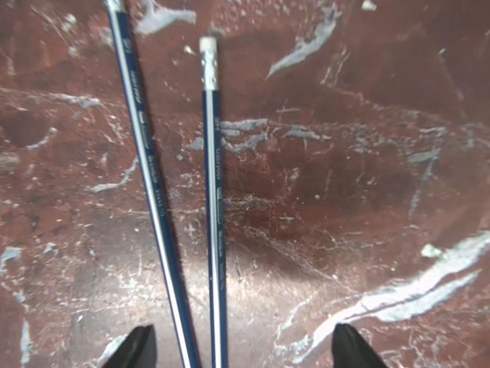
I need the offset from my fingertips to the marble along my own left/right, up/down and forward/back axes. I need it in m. 0.084 m to the right, 0.070 m up and 0.069 m forward
